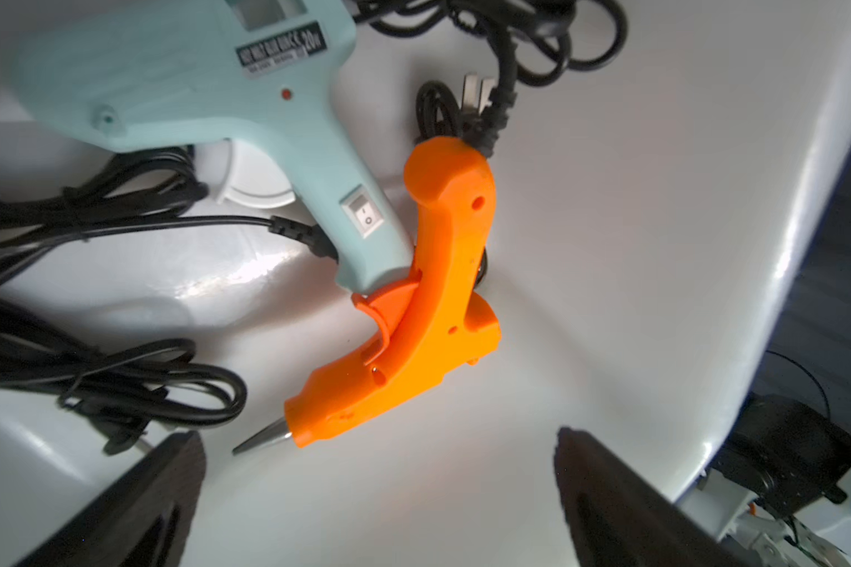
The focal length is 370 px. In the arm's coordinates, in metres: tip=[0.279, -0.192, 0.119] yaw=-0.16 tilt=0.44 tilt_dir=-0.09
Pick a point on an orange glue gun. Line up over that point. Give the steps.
Orange glue gun: pixel (423, 334)
Going straight down, the gripper lands at: (282, 265)
Error right in the image: about 0.040 m
Error up in the image: about -0.007 m
Image right, in the arm's axes = (cos(yaw), sin(yaw)) = (cos(-0.16), sin(-0.16)) = (0.987, -0.159)
Image up, in the arm's axes = (-sin(yaw), cos(yaw)) = (0.159, 0.987)
Move = error right * image right + error up * image up = 0.040 * (0.987, -0.159) + (-0.007) * (0.159, 0.987) = (0.038, -0.013) m
Target = tip + move = (0.279, -0.192) + (0.038, -0.013) = (0.317, -0.205) m
Distance to move = sqrt(0.038^2 + (-0.013)^2) = 0.040 m
Lined up already (within 0.02 m)? 0.040 >= 0.02, so no
